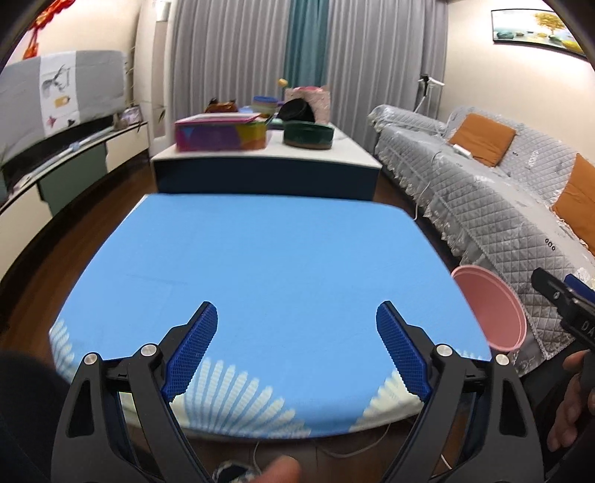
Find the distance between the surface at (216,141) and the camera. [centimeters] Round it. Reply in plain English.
Measured from the camera, the surface at (216,141) is 49 centimeters away.
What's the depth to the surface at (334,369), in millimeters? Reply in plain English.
The distance between the lens and the surface at (334,369) is 224 millimeters.
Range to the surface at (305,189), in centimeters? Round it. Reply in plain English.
In camera coordinates, the surface at (305,189) has a depth of 54 centimeters.
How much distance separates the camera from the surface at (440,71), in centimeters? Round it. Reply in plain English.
The camera is separated from the surface at (440,71) by 160 centimeters.
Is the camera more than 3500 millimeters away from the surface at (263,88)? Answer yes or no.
no
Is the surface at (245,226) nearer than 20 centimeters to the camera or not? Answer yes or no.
no
